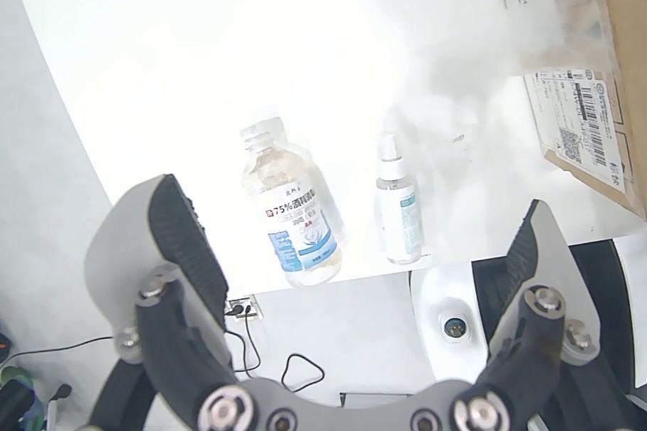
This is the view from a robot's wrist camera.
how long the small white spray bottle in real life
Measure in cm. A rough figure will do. 14 centimetres
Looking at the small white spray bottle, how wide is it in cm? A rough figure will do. 4 centimetres
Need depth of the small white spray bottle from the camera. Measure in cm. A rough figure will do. 35 centimetres
